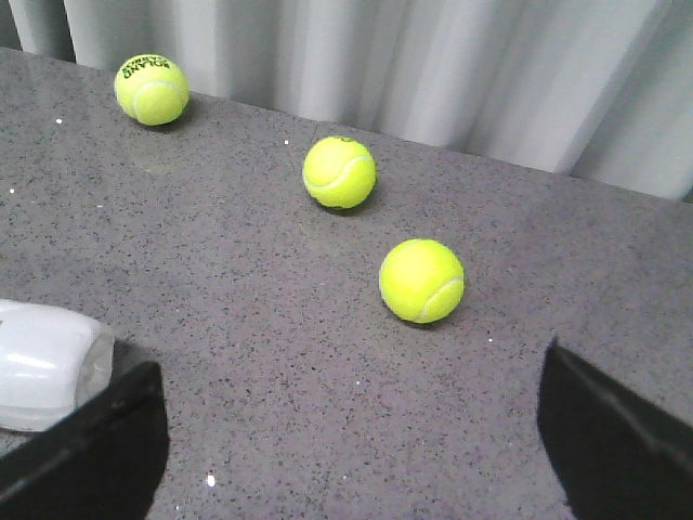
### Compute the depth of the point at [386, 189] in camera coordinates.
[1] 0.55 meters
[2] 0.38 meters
1

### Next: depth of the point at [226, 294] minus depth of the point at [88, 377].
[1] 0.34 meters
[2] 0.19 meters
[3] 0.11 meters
3

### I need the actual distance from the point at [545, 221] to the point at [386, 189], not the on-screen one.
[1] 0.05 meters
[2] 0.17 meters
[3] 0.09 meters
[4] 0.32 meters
2

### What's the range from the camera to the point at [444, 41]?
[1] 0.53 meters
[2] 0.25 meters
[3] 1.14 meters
1

